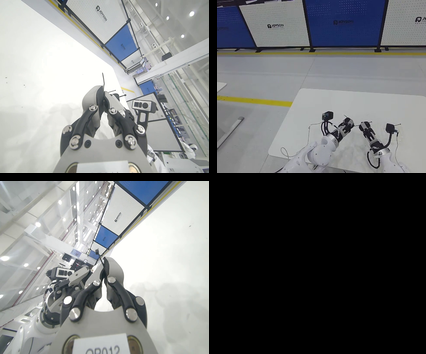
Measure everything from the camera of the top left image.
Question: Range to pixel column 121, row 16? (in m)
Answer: ~1.771 m

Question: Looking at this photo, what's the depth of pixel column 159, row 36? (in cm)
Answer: ~358.9 cm

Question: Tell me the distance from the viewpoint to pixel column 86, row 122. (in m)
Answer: ~0.078 m

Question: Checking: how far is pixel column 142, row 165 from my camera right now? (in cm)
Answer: ~4.8 cm

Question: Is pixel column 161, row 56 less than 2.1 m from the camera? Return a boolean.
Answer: false

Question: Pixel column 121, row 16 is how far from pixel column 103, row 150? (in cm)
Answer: ~258.2 cm

